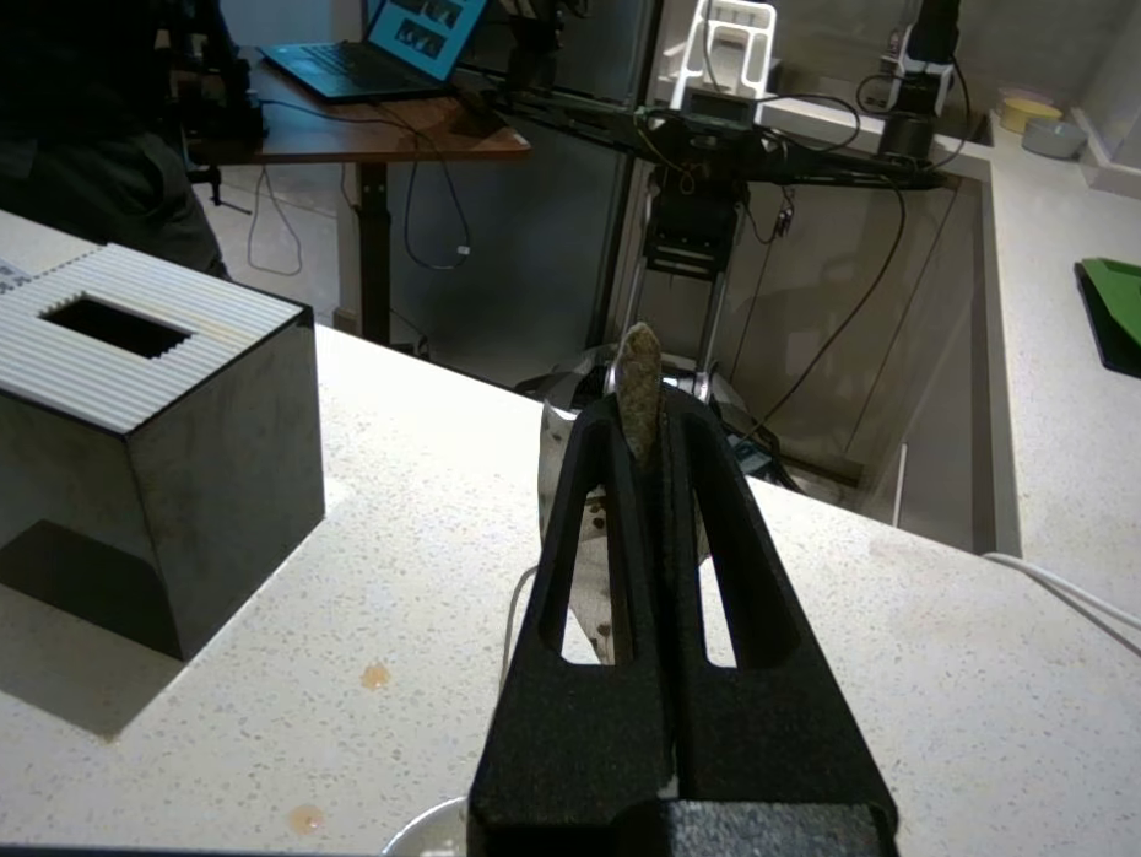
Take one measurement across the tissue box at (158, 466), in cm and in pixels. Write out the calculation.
Real span ≈ 20.7 cm
Edges: (65, 265), (229, 618)
Apparent span = √((229 − 65)² + (618 − 265)²) = 389 px
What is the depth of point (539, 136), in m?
1.543
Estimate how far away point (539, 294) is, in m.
1.750
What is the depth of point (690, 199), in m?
1.258
